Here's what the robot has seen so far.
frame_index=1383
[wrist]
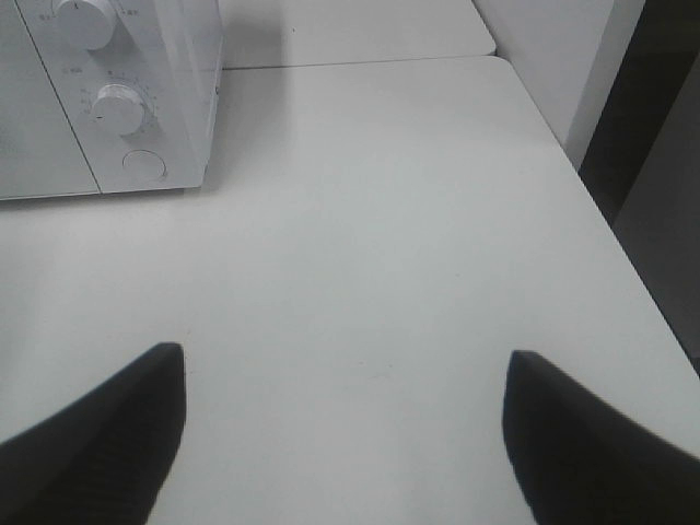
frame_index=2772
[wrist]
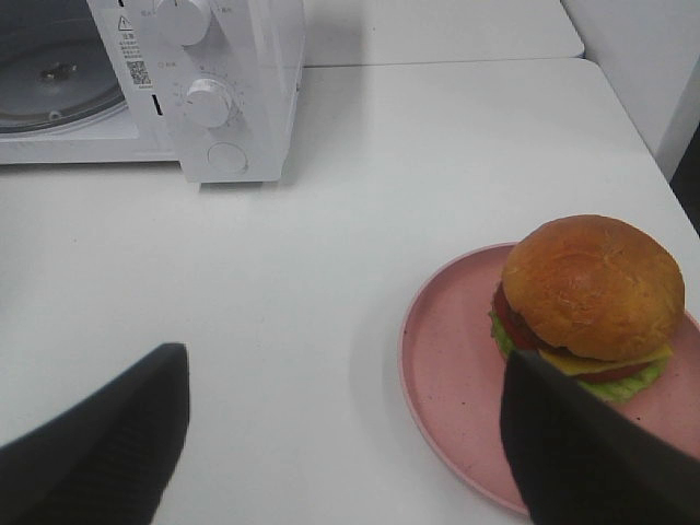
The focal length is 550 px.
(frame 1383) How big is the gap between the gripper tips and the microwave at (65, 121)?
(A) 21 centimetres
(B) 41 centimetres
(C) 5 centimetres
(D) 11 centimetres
B
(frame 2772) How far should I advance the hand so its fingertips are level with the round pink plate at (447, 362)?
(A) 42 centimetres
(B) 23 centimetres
B
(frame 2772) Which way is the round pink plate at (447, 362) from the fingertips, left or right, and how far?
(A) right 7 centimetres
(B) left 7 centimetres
A
